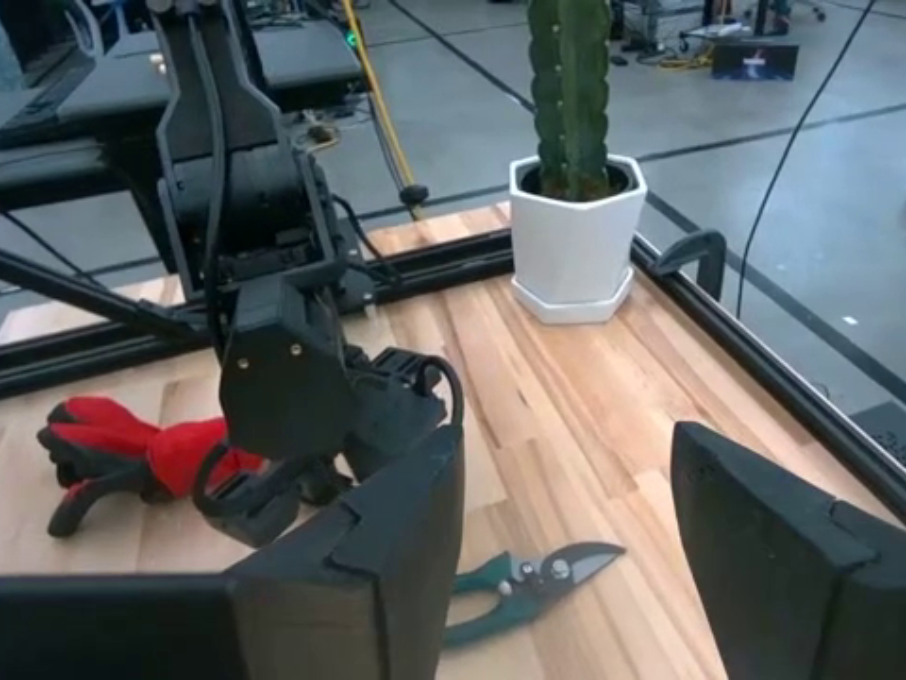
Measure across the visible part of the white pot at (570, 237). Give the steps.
True size ≈ 11.7 cm
Edges: (512, 238), (631, 238)
Size in the image = 631 - 512 = 119 px
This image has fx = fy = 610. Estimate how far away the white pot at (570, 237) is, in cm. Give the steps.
Distance from the camera = focal length * true size / size in the image = 610 * 11.7 / 119 = 60.0 cm
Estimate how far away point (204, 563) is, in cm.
44.1
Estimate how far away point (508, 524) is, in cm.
45.1
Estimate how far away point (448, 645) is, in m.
0.377
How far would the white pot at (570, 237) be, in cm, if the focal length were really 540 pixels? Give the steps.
Distance from the camera = focal length * true size / size in the image = 540 * 11.7 / 119 = 53.1 cm
